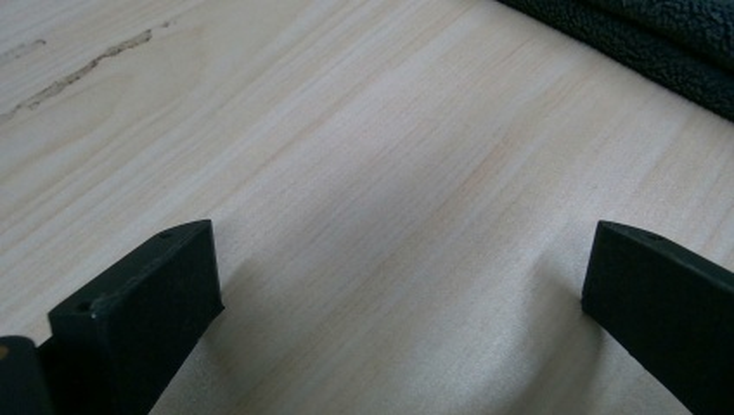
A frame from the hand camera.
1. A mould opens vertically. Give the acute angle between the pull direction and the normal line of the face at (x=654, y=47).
roughly 28 deg
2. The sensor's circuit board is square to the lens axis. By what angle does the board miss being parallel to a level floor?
roughly 24 deg
